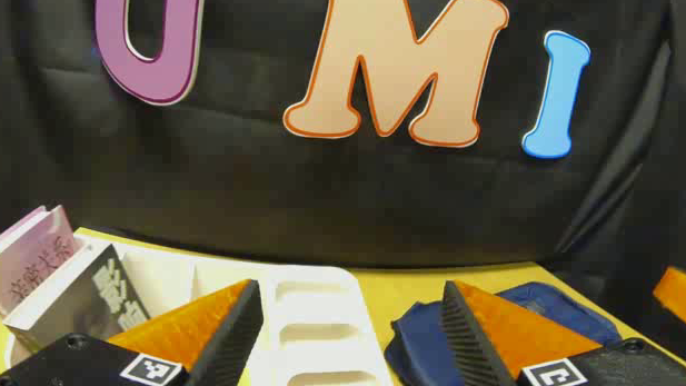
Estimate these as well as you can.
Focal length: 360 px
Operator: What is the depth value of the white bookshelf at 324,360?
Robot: 28.9 centimetres
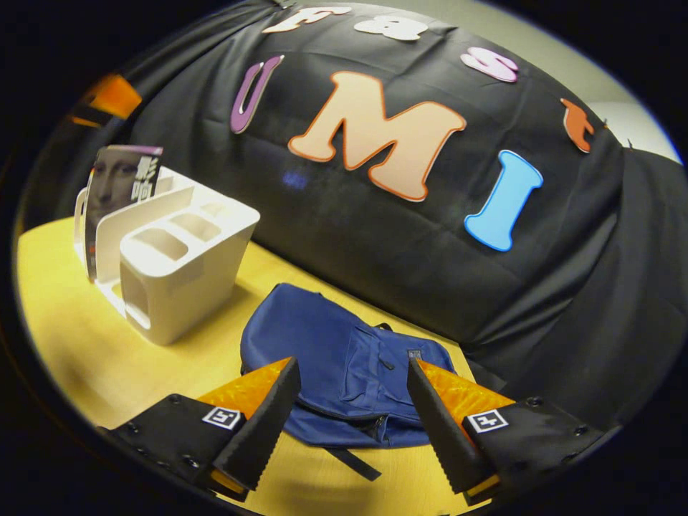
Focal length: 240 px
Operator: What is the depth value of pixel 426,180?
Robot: 50.2 centimetres
